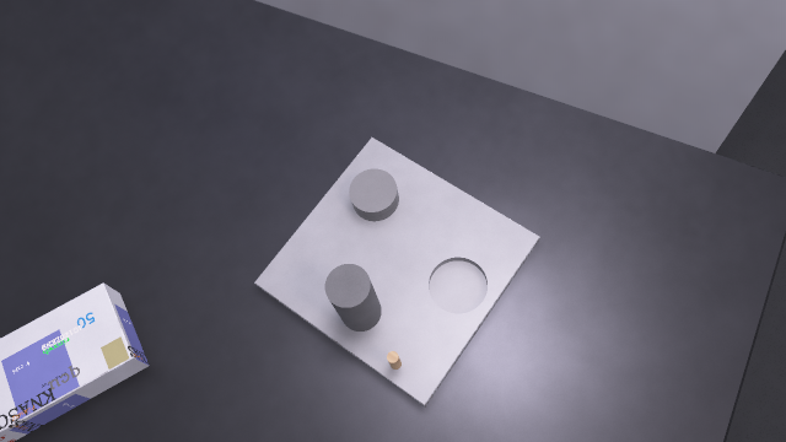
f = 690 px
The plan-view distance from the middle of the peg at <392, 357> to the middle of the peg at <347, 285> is 4 cm.
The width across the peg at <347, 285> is 3 cm.
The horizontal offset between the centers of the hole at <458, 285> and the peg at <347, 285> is 7 cm.
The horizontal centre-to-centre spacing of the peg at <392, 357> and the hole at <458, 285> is 7 cm.
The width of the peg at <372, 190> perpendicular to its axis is 4 cm.
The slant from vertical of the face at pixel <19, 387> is 90 degrees.
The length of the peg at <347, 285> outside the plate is 6 cm.
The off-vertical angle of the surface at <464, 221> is 90 degrees.
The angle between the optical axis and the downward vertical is 24 degrees.
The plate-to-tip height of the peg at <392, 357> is 2 cm.
